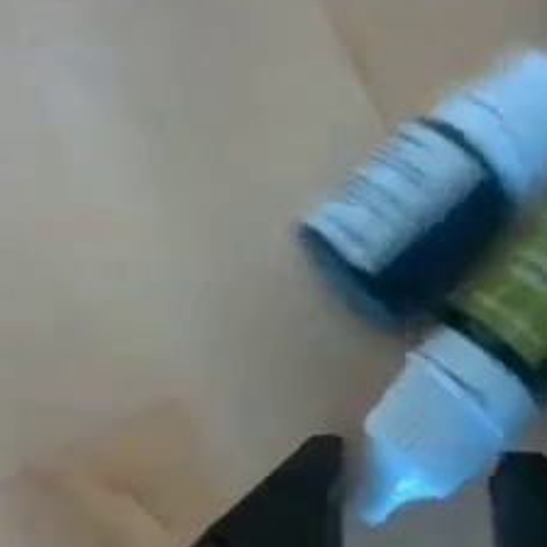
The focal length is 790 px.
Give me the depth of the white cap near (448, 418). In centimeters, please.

Looks like 9.3 centimeters.

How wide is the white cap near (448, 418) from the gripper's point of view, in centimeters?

The white cap near (448, 418): about 1.5 centimeters.

